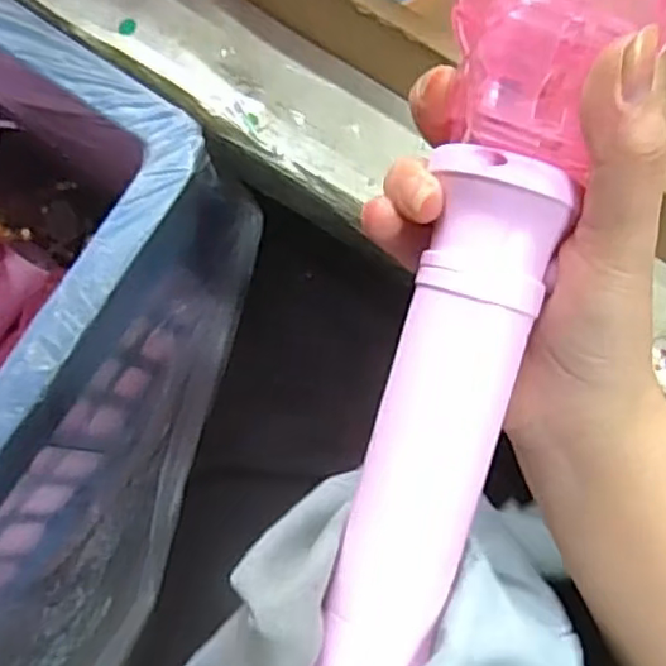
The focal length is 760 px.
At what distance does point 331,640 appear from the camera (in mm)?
223

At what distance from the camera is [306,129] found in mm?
406

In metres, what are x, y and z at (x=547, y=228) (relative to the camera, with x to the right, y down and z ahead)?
(0.062, -0.029, 0.215)

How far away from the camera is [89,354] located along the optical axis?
0.39 m

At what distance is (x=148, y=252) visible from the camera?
386mm

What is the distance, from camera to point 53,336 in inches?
14.60

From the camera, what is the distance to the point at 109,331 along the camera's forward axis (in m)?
0.40

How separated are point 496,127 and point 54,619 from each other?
1.684 feet

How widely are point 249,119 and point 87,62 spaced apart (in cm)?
7.9

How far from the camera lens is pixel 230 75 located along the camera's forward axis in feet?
1.37

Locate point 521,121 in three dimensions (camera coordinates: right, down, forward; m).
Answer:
(0.051, -0.055, 0.204)

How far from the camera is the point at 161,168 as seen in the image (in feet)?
1.26

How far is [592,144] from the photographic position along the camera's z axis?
7.65 inches

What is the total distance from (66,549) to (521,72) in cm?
46.9

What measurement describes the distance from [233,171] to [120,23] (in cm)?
9.2

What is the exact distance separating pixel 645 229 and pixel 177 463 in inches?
15.55

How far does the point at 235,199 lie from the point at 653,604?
0.33 m

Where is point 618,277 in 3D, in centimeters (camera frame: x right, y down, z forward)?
(8.2, -1.6, 21.1)
